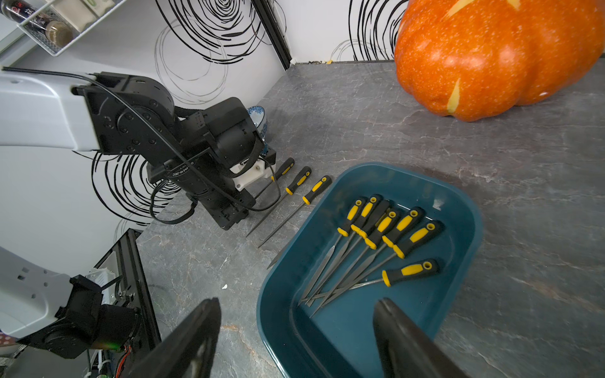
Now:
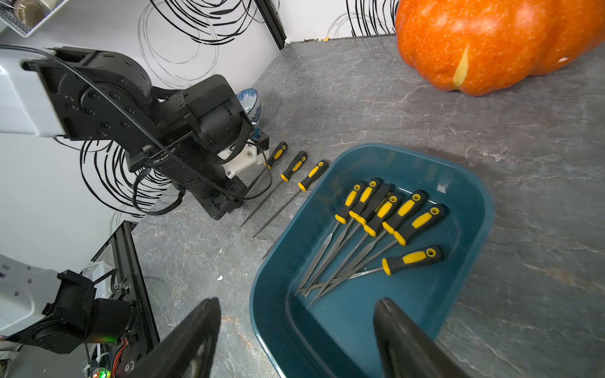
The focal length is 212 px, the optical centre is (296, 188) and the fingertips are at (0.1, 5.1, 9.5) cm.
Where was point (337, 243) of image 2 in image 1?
[339, 255]
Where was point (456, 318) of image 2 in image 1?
[451, 328]
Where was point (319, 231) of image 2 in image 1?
[322, 243]
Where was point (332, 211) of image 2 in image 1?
[335, 224]
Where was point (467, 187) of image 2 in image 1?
[459, 205]
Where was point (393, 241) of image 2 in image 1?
[392, 254]
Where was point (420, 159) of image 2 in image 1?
[417, 178]
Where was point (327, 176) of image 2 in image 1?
[331, 191]
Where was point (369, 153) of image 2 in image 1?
[370, 171]
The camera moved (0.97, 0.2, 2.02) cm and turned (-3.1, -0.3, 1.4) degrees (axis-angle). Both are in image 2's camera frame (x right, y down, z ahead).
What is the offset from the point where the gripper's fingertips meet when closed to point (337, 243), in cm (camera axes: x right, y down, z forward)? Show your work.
In image 1: (339, 255)
Lens distortion: small
With the camera's turn undone = (339, 255) rotated by (3.1, 0.3, -1.4) degrees = (341, 242)
Shift in x = 341 - 337 = 4 px, too small to triangulate
Estimated depth ~ 28.5 cm
Right of the camera ~ 5.5 cm
Down from the camera ~ 7.0 cm
Offset = (right, down, depth) - fingertips = (5.5, 7.0, 28.5) - (0.1, 5.1, 9.5) = (5.4, 1.9, 19.0) cm
Between the fingers? no
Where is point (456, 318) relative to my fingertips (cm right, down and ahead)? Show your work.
In image 1: (451, 328)
Lens distortion: small
With the camera's turn undone = (451, 328) rotated by (3.1, 0.3, -1.4) degrees = (451, 309)
Shift in y = 309 - 318 = -9 px, too small to triangulate
Estimated depth ~ 20.2 cm
Right of the camera ~ 15.4 cm
Down from the camera ~ 11.6 cm
Offset = (right, down, depth) - fingertips = (15.4, 11.6, 20.2) - (0.1, 5.1, 9.5) = (15.3, 6.5, 10.7) cm
Between the fingers? no
